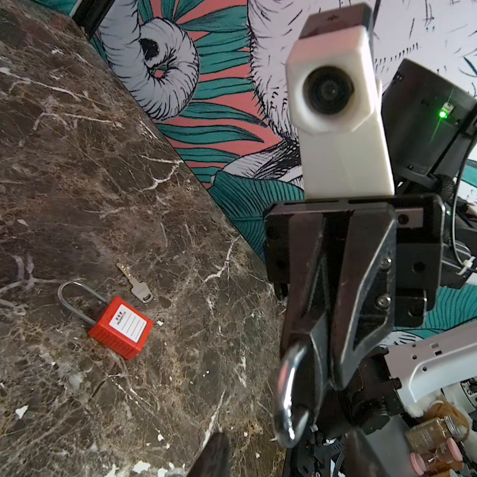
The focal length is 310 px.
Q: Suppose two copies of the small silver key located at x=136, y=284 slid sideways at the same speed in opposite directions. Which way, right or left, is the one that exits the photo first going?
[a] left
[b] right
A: a
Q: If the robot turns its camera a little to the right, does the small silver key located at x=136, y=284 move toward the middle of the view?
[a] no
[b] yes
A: a
